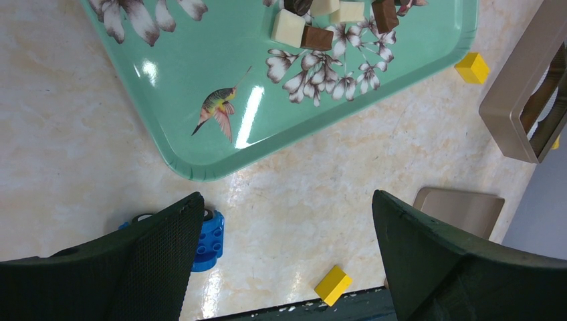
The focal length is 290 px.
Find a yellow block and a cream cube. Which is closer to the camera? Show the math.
Yellow block: pixel (329, 289), depth: about 41.7 cm
Cream cube: pixel (286, 33), depth: about 26.3 cm
Comparison: 26.3 < 41.7
Closer to the camera: cream cube
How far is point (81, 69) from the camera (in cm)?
21.4
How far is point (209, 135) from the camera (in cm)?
27.5
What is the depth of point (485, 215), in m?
0.656
